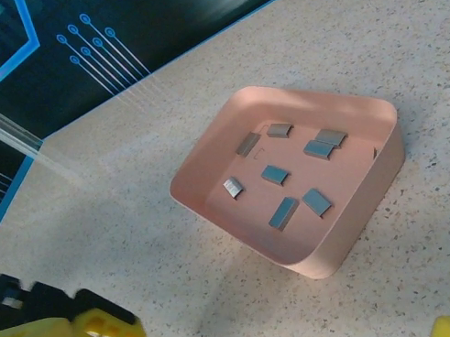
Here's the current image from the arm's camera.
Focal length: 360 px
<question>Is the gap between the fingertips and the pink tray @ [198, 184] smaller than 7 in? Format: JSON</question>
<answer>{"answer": false}</answer>
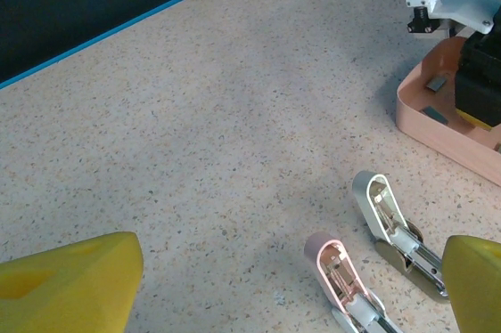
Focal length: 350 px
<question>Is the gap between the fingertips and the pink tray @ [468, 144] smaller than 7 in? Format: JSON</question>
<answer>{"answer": false}</answer>
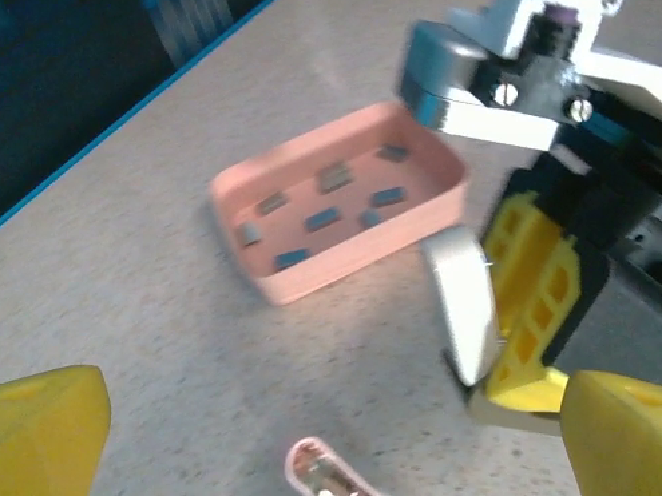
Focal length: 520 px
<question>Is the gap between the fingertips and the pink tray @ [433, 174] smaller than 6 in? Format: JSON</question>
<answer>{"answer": false}</answer>
